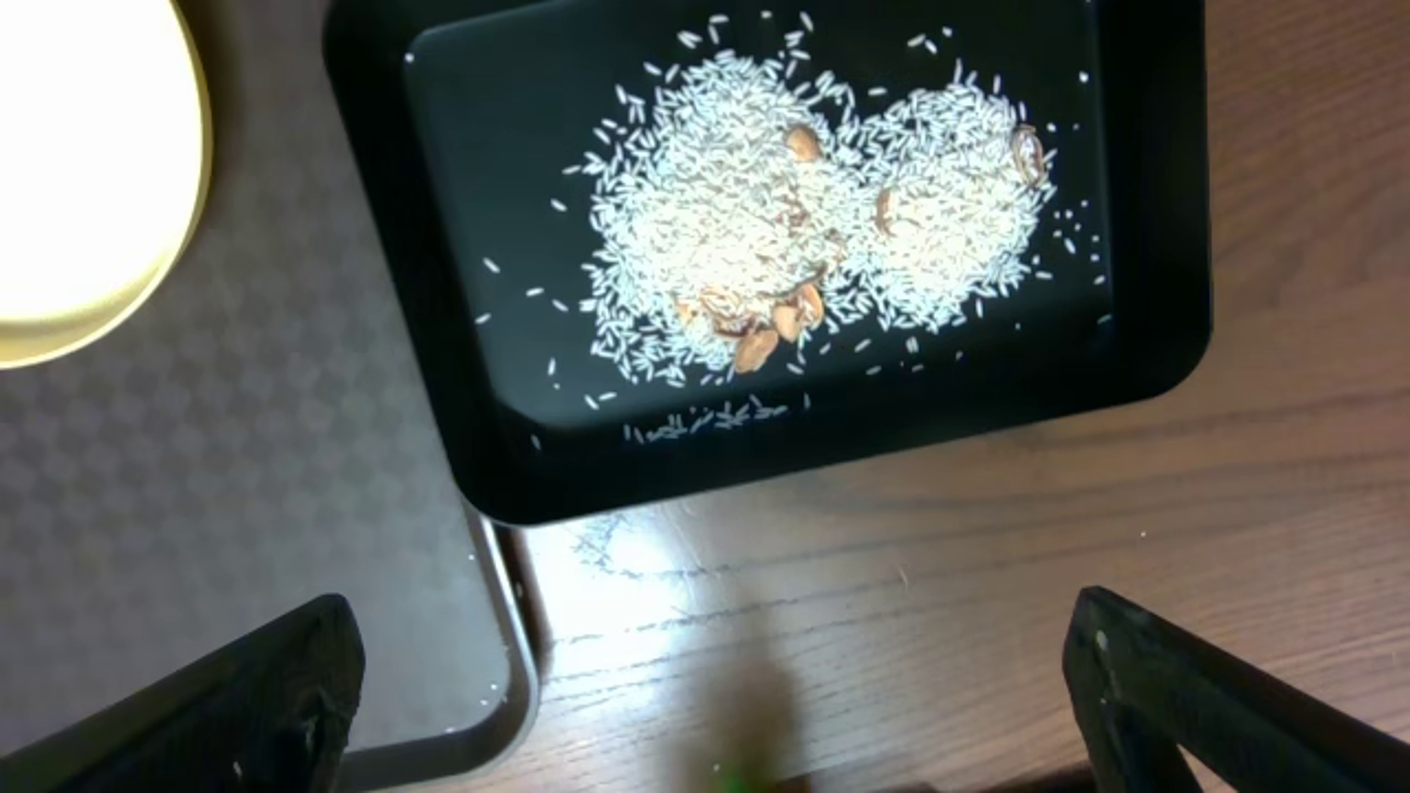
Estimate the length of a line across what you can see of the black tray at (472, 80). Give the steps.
Actual size ≈ 28.6 cm
Edges: (388, 262), (1208, 262)
Apparent size = 1208 - 388 = 820 px
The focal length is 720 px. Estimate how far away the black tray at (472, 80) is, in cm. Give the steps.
Depth = focal length * actual size / apparent size = 720 * 28.6 / 820 = 25.1 cm
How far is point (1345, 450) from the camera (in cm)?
30.6
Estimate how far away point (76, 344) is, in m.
0.26
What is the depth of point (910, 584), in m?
0.32
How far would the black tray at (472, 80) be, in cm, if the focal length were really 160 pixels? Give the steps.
Depth = focal length * actual size / apparent size = 160 * 28.6 / 820 = 5.6 cm
